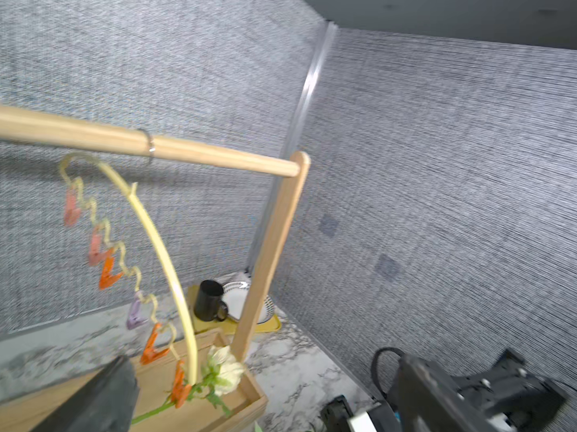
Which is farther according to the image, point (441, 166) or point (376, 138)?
point (376, 138)

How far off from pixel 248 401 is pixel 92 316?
46.9 centimetres

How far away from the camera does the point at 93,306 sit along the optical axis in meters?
0.721

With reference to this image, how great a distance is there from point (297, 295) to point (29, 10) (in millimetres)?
1014

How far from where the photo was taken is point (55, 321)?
0.624 meters

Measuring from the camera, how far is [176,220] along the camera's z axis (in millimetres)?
834

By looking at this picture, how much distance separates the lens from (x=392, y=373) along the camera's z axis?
0.891 m

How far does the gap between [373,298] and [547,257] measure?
16.18 inches

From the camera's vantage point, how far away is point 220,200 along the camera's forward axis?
0.935 meters

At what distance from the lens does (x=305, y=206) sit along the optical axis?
1015 millimetres

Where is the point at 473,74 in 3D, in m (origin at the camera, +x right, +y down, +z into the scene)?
(0.449, -0.329, 0.714)

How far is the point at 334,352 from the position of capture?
95.9 centimetres

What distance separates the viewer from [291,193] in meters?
0.538

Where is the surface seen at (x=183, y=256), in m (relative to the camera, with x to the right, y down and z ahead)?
(-0.376, 0.136, 0.913)

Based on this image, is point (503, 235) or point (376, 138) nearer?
point (503, 235)

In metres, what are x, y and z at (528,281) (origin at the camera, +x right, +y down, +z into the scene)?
(0.543, 0.141, 0.676)

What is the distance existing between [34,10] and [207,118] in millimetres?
403

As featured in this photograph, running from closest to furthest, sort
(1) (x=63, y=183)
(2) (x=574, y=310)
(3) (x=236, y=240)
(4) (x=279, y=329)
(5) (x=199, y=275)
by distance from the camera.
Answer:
(1) (x=63, y=183), (2) (x=574, y=310), (4) (x=279, y=329), (5) (x=199, y=275), (3) (x=236, y=240)

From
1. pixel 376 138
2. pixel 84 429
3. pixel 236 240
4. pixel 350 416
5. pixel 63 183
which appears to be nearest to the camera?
pixel 84 429

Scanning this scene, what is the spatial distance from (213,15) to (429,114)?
2.014ft

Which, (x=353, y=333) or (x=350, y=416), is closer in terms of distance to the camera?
(x=350, y=416)

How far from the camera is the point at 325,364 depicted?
34.34 inches

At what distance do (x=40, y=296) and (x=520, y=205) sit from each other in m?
1.176
